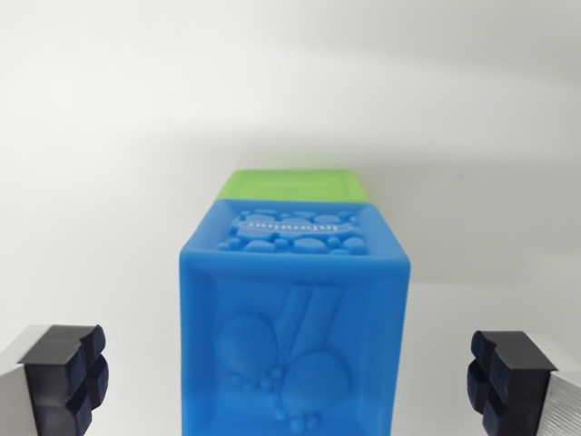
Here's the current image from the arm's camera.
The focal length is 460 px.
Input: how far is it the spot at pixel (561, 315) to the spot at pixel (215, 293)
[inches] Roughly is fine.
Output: 8in
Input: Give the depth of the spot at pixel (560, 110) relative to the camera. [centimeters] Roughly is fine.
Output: The spot at pixel (560, 110) sits about 20cm away.
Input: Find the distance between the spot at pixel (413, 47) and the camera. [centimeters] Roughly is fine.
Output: Its depth is about 19cm.
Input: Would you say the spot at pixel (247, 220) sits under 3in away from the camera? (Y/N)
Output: N
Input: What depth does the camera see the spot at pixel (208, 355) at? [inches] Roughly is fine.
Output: About 4in from the camera.
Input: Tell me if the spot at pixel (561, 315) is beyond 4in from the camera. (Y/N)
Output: Y
